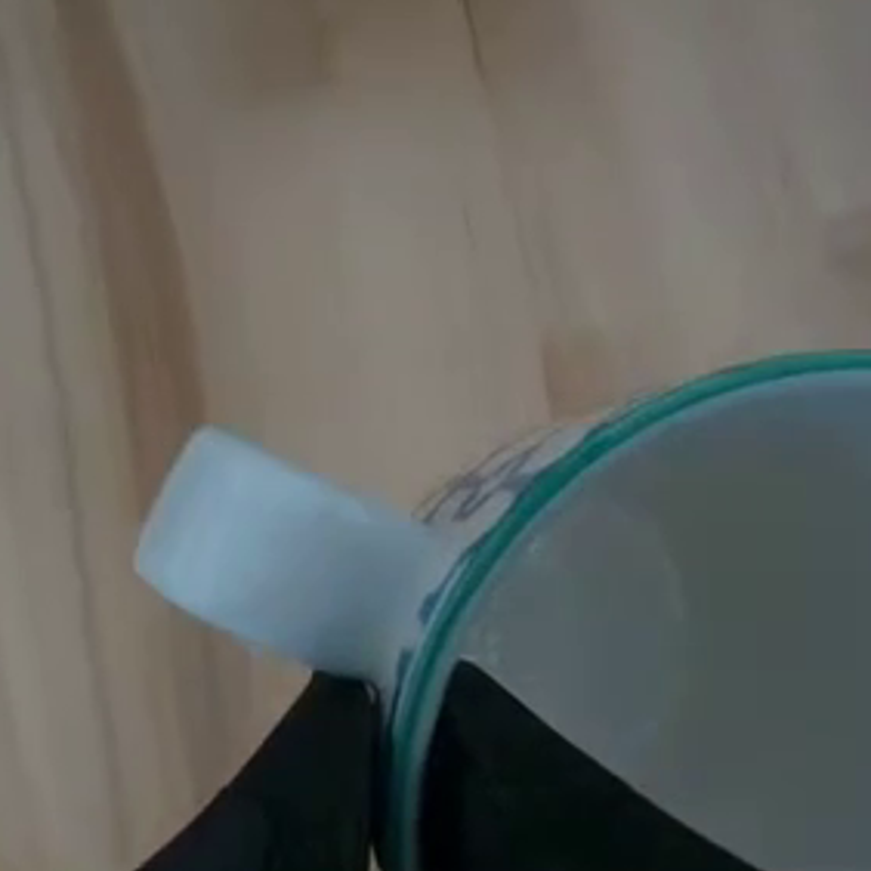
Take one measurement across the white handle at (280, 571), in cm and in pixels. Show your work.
Physical span ~ 2.0 cm
Opposite edges: (246, 641), (325, 484)
Span in pixels = sqrt((325 - 246)**2 + (641 - 484)**2) = 176 px
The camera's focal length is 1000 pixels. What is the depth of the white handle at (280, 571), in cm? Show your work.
Distance from the camera = focal length * physical span / span in pixels = 1000 * 2.0 / 176 = 11.4 cm
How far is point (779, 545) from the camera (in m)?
0.148
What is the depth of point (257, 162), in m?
0.345
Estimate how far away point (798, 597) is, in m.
0.149
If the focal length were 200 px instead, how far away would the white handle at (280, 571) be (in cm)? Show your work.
Distance from the camera = focal length * physical span / span in pixels = 200 * 2.0 / 176 = 2.3 cm
